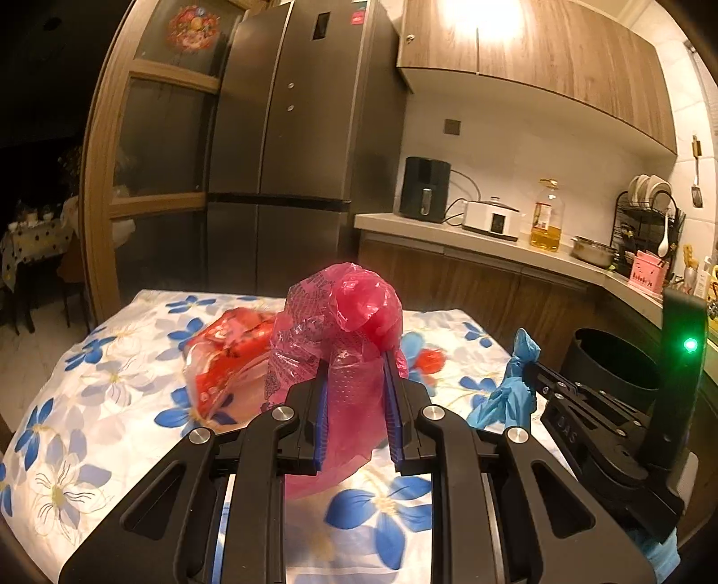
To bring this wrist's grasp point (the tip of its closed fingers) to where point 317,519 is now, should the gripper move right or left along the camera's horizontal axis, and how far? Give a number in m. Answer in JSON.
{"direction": "left", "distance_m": 0.030}

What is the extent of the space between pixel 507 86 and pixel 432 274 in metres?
0.96

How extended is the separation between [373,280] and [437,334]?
43.6cm

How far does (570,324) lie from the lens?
2.679 feet

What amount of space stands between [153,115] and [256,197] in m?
0.65

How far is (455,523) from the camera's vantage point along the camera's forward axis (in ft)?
0.13

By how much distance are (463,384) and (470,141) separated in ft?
4.49

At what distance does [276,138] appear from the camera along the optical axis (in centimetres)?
88.8

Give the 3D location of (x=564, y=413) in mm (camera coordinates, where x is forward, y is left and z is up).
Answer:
(101, -105, -60)

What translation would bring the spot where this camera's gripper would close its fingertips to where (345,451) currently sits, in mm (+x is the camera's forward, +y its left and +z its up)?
(-11, 6, -42)

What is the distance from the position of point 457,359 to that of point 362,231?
0.69m

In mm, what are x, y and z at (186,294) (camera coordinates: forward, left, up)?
(509, 364, -1)

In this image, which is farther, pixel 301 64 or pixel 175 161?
pixel 175 161

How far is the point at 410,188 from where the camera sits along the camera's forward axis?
1192 millimetres

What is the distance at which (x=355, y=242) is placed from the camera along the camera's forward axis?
1042 millimetres

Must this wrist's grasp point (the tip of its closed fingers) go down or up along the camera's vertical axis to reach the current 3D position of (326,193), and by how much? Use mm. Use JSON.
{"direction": "up", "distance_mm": 373}

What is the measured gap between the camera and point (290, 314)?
0.14 meters

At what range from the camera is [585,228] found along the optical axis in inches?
43.60

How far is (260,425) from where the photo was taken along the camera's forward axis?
0.231 feet

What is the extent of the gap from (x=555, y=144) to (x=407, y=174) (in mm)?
884

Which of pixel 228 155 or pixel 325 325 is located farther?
pixel 228 155

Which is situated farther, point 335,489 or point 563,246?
point 563,246

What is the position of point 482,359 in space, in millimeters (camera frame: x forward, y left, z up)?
(446, -221, -115)

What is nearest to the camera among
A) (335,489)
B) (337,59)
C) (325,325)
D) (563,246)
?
(325,325)

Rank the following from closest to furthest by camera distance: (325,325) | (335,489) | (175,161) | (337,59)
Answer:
(325,325) → (335,489) → (337,59) → (175,161)

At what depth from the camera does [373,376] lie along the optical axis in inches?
4.51

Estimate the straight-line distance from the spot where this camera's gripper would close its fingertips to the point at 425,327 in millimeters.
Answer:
449
